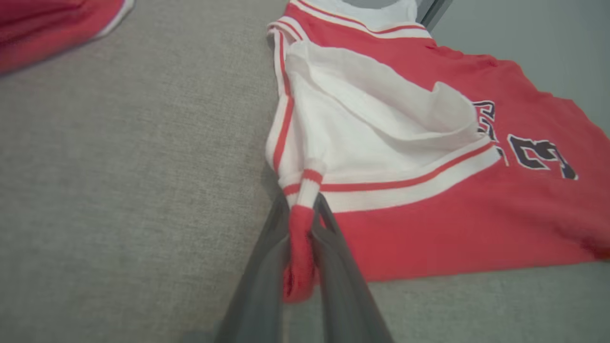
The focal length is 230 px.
Tell me how far into the scene the spot at [68, 208] sits, measured from the camera. Roughly is fine. Tell me briefly. Around 85 millimetres.
Does the spot at [62, 206] appear closer to the camera than the spot at [230, 16] in this picture? Yes
How far is it from the spot at [68, 208] over to the spot at [212, 252]? Roughly is fine. Tell me briefly. The distance is about 57 millimetres.
Along the viewing direction, how far away is the spot at [402, 136]? Roughly is fine. Tell me briefly. Approximately 140 millimetres.
